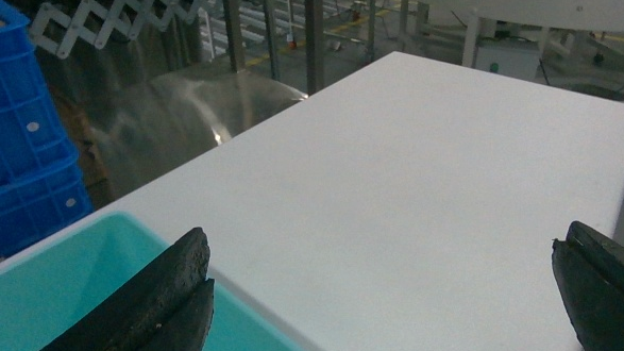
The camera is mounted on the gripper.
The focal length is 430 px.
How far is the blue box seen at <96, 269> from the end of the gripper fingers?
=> 32.5 cm
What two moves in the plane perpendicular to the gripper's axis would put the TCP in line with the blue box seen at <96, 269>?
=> left: 20.7 cm and down: 19.0 cm
